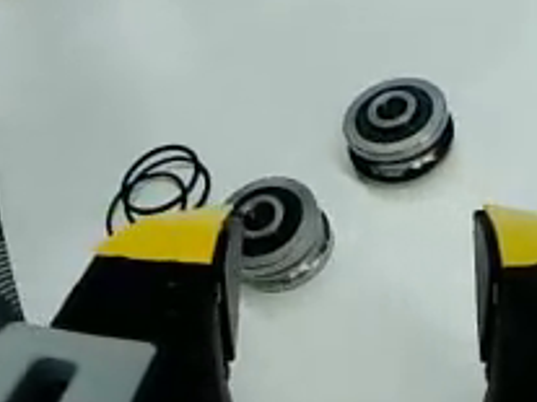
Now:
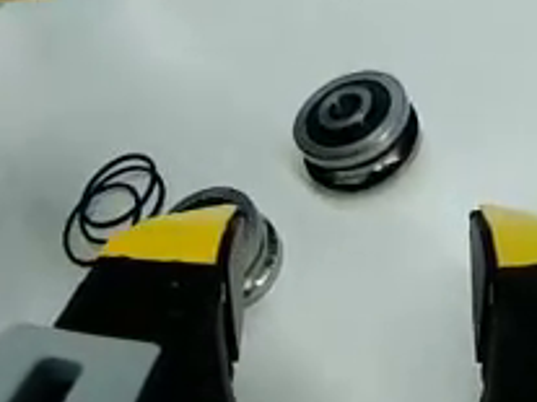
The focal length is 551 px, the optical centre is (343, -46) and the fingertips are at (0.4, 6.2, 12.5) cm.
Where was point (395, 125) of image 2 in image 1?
[436, 129]
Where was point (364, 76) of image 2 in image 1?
[408, 82]
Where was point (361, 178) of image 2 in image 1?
[400, 172]
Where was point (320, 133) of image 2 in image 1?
[369, 130]
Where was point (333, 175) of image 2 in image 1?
[375, 167]
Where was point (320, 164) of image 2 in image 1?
[366, 158]
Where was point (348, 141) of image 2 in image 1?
[394, 139]
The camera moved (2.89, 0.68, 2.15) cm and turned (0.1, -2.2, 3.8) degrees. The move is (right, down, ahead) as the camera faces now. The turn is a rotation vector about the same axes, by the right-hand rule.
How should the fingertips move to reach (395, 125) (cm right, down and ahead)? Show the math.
Match in image 1: (436, 129)
Lens distortion: small
Corrected for the turn = (436, 129) rotated by (-0.1, 2.2, -3.8) degrees = (470, 124)
Shift in x = 470 - 395 = 75 px
Pixels from centre = 470 - 343 = 127 px
Depth = (focal length · move right - pixels from centre · move ahead) / shift = (551 · 2.89 - 127 · 2.15) / 75 = (1592.39 - 273.05) / 75 = 1319.34 / 75 = 17.6 cm
Right of the camera ≈ 1.7 cm
Down from the camera ≈ 5.7 cm
Offset = (right, down, depth) - fingertips = (1.7, 5.7, 17.6) - (0.4, 6.2, 12.5) = (1.3, -0.5, 5.1) cm
Would closing now pinch that exact spot? no
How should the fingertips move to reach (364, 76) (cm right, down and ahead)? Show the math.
Match in image 1: (408, 82)
Lens distortion: small
Corrected for the turn = (408, 82) rotated by (-0.1, 2.2, -3.8) degrees = (438, 78)
Shift in x = 438 - 364 = 74 px
Pixels from centre = 438 - 343 = 95 px
Depth = (focal length · move right - pixels from centre · move ahead) / shift = (551 · 2.89 - 95 · 2.15) / 74 = (1592.39 - 204.25) / 74 = 1388.14 / 74 = 18.8 cm
Right of the camera = (x - centre x) · depth / focal length = (364 - 343) · 18.8 / 551 = 0.7 cm
Down from the camera = (y - centre y) · depth / focal length = (76 - (-46)) · 18.8 / 551 = 4.2 cm
Offset = (right, down, depth) - fingertips = (0.7, 4.2, 18.8) - (0.4, 6.2, 12.5) = (0.3, -2.0, 6.3) cm
Would closing now pinch that exact spot? no
